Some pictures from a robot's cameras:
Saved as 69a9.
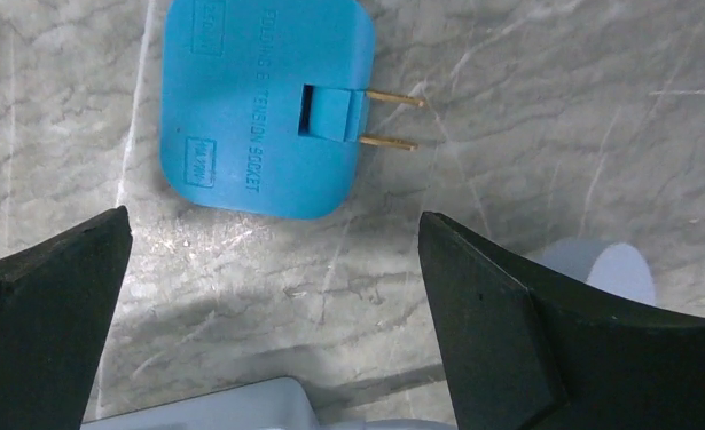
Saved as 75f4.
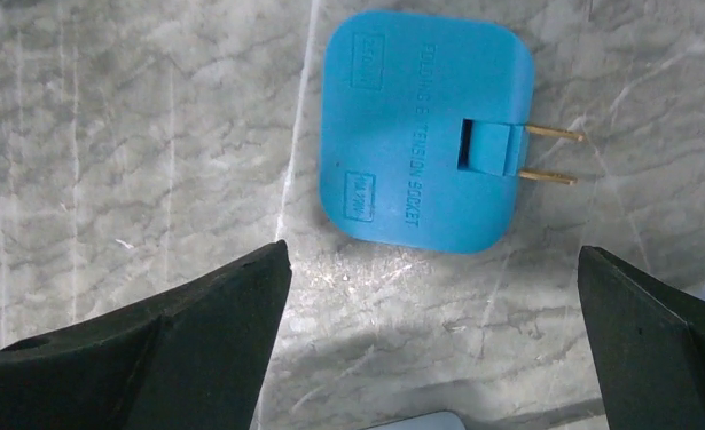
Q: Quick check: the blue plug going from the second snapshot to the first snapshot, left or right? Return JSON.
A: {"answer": "left"}
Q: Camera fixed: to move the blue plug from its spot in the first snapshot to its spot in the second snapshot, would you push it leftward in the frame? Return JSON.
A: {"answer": "no"}
